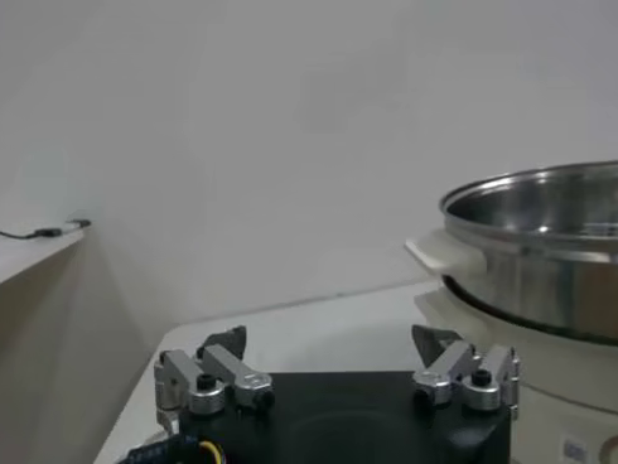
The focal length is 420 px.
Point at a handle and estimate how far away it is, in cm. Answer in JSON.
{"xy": [447, 256], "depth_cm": 33.5}
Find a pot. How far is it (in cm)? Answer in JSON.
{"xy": [570, 245], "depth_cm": 26.4}
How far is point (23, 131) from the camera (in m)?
0.658
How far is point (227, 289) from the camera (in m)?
0.757
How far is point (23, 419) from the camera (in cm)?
77.8
